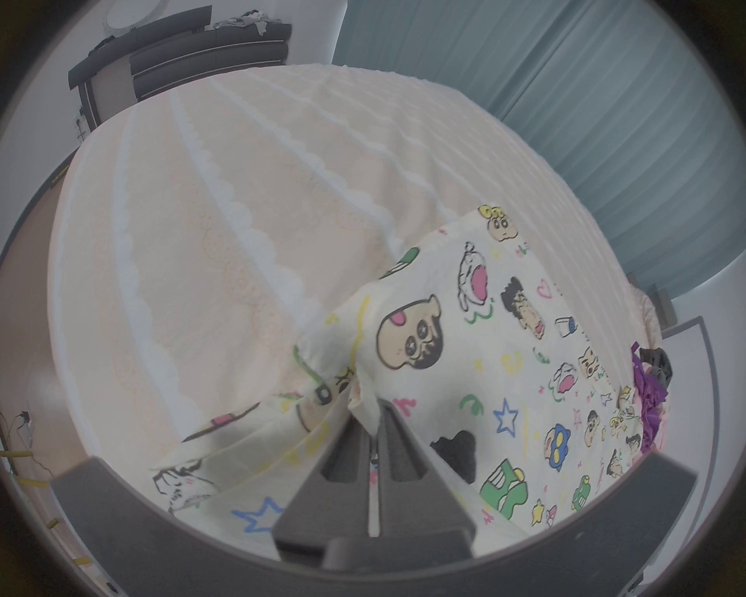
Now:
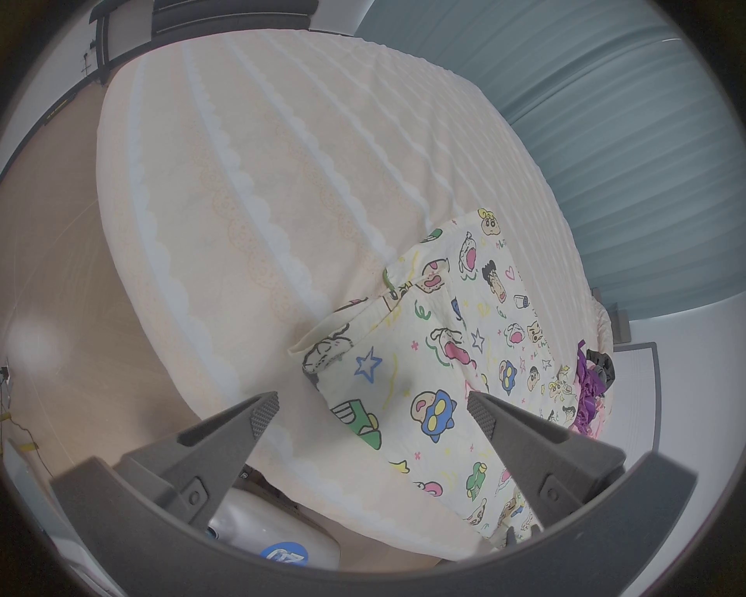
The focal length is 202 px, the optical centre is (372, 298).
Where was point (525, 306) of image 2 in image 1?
[572, 330]
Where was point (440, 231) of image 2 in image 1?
[415, 251]
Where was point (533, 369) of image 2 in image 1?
[591, 414]
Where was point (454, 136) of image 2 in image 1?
[431, 131]
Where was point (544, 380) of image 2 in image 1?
[604, 420]
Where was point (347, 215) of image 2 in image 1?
[241, 261]
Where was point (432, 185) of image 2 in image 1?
[399, 187]
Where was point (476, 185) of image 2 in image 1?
[471, 179]
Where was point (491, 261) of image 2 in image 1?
[513, 279]
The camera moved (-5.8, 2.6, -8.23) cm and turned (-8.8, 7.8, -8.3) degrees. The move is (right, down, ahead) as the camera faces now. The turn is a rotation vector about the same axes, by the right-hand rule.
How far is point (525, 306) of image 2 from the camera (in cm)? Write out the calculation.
Same point in image 1: (572, 330)
Lens distortion: too large to triangulate
Estimated depth ~ 28.5 cm
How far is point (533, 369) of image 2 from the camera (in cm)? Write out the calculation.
Same point in image 1: (591, 414)
Lens distortion: too large to triangulate
Estimated depth ~ 27.2 cm
